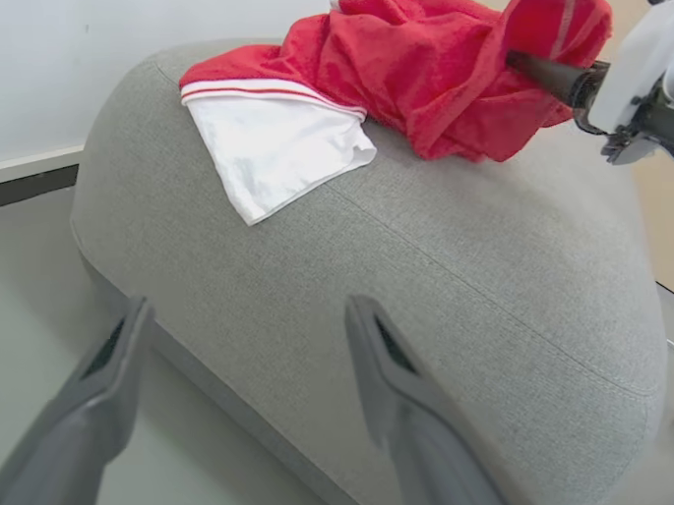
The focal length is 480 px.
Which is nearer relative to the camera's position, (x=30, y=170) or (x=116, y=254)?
(x=116, y=254)

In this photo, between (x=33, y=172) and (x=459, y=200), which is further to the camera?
(x=33, y=172)

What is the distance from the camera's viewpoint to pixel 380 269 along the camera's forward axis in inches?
14.98

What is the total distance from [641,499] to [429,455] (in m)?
0.996

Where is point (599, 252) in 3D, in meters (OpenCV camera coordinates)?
(0.218, 0.001, 0.451)

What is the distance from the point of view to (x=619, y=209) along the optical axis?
53.7 cm

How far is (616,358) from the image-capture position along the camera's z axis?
1.261ft

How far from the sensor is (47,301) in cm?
54.8

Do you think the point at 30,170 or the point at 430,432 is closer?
the point at 430,432

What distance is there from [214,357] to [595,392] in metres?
0.310

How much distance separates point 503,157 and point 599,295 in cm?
13.7

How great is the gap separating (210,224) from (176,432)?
261mm

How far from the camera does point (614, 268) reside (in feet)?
1.462

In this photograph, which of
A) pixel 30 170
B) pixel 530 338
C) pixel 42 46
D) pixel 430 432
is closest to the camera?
pixel 430 432

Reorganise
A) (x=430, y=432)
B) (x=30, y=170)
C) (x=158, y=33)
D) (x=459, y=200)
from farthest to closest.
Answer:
(x=158, y=33) > (x=30, y=170) > (x=459, y=200) > (x=430, y=432)

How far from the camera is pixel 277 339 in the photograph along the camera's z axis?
16.28 inches

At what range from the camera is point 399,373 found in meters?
0.085

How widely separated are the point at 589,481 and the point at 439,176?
26.0 centimetres

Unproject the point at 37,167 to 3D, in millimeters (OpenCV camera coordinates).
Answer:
(-440, -130, 645)

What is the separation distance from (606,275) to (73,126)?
0.689 metres

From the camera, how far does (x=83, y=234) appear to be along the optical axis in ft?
1.599

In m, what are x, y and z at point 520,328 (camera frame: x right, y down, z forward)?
(0.129, 0.055, 0.372)

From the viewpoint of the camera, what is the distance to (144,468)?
1.504 ft
